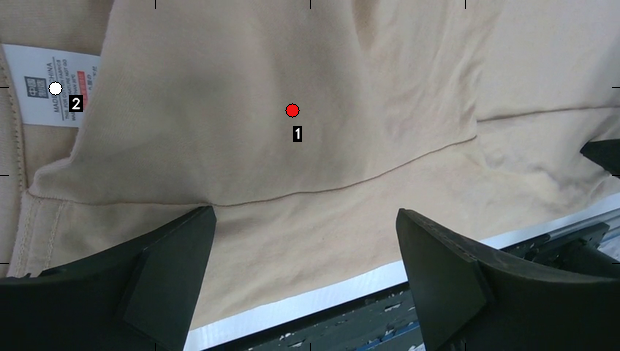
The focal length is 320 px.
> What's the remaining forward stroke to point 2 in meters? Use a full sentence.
Measured along the approach axis, the fingertips are short of point 2 by 0.008 meters.
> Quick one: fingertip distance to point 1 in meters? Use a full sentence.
The straight-line distance between the gripper tips and point 1 is 0.049 meters.
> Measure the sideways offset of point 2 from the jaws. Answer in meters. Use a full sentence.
Seen from the wrist camera, point 2 is offset from the fingertips by 0.082 meters to the left.
